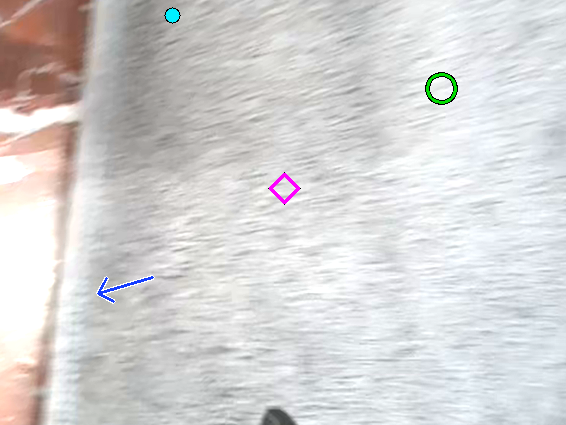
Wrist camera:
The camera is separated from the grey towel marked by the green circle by 7.7 in.
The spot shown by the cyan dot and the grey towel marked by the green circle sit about 3.7 in from each other.
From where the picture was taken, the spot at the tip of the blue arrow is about 6.7 in away.
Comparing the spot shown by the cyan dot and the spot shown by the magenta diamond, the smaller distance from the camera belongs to the spot shown by the cyan dot.
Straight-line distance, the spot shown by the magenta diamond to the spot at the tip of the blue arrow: 2.8 in.
